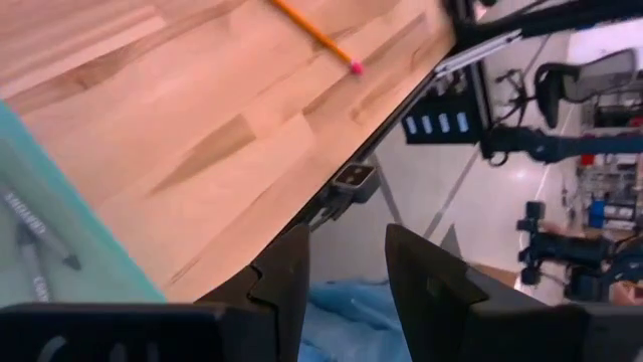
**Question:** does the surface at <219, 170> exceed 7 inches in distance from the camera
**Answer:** yes

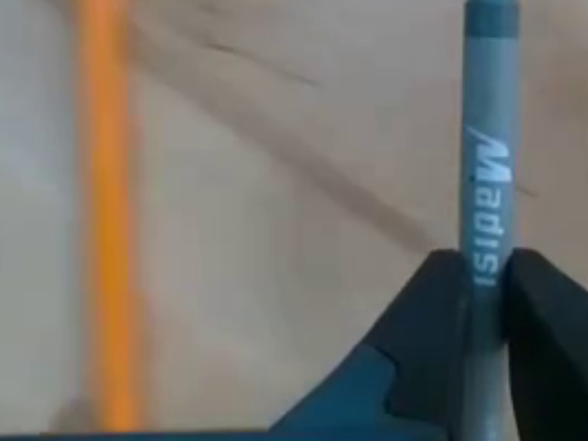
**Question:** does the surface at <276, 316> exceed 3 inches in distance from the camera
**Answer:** yes

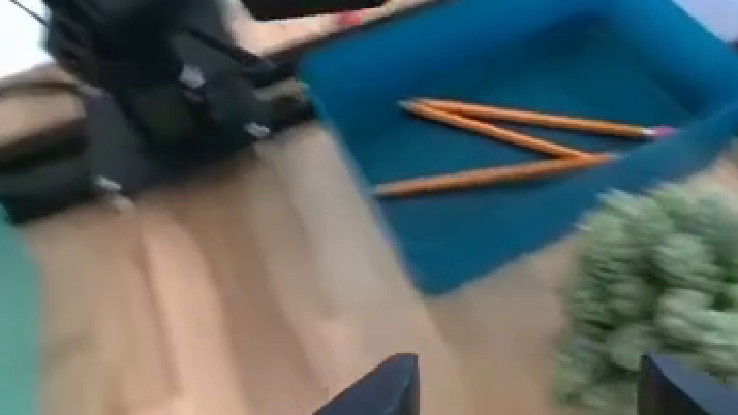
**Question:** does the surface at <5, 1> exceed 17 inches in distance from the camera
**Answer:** yes

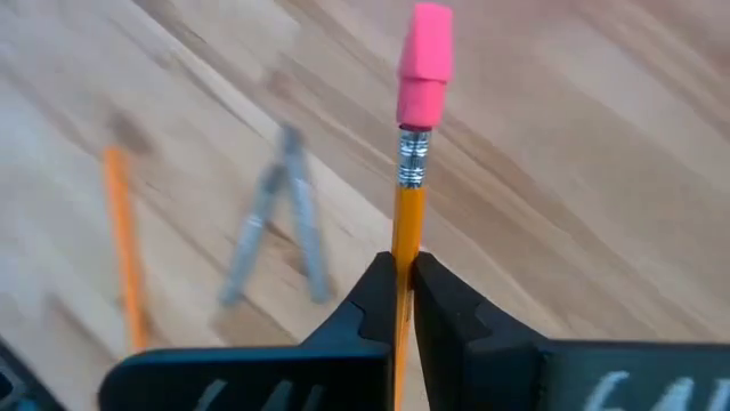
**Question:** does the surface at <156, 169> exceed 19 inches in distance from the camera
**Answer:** no

